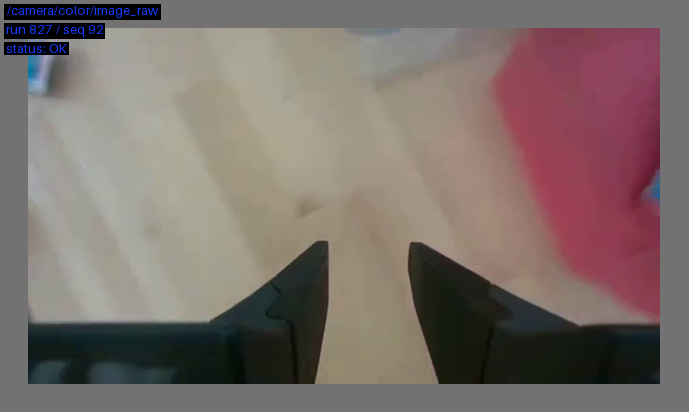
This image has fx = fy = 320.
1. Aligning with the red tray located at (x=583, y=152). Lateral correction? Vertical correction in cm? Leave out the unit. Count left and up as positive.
[-16.0, 1.2]
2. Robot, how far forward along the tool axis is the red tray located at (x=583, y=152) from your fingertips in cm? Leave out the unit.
12.7
